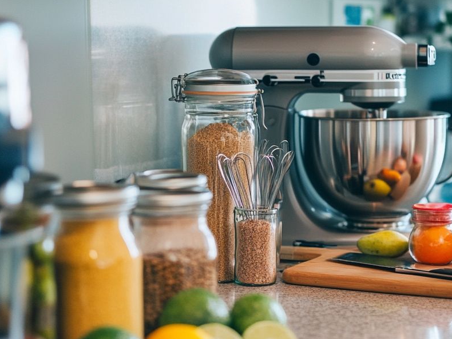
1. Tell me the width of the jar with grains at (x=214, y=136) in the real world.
~0.10 meters
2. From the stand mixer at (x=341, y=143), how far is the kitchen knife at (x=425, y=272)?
~0.34 meters
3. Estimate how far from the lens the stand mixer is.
~2.16 meters
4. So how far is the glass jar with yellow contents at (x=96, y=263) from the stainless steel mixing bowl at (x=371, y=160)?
~0.69 meters
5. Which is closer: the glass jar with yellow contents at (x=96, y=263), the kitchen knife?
The glass jar with yellow contents
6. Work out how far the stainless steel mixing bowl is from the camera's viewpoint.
~2.15 meters
